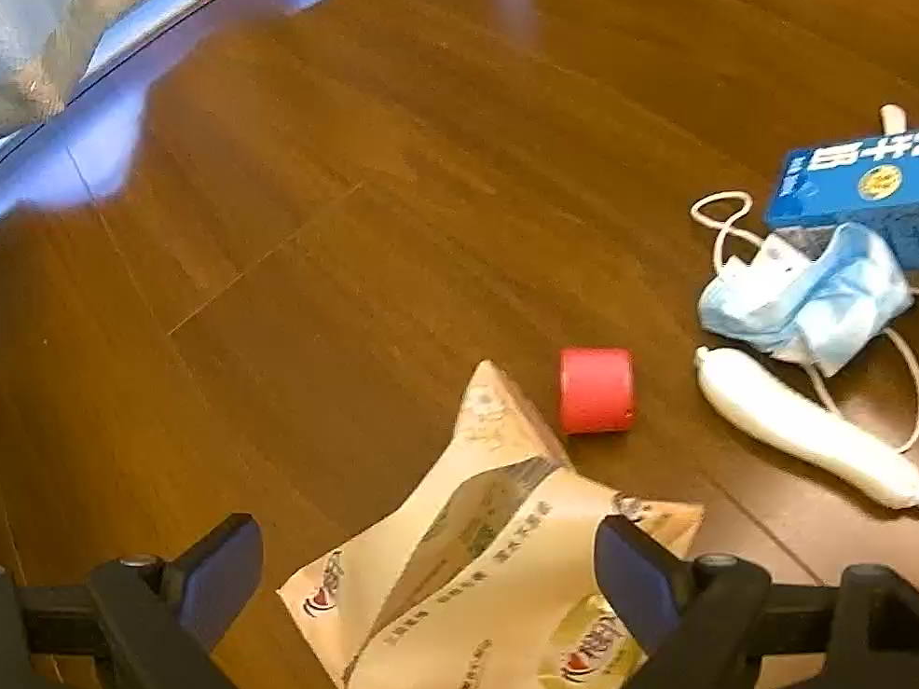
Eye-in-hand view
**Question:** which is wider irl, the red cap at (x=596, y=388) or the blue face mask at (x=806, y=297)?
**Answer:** the blue face mask

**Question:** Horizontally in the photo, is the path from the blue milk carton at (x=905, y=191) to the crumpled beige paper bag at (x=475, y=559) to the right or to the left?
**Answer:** left

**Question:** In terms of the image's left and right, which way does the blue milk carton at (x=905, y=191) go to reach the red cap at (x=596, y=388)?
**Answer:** left

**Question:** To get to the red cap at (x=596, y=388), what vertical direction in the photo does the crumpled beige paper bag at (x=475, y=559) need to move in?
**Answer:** up

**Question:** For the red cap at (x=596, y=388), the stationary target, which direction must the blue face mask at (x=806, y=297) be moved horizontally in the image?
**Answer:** left

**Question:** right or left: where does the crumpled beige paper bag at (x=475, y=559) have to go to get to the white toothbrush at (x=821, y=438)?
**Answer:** right

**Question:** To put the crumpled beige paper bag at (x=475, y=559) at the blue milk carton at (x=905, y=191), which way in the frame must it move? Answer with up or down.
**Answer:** up

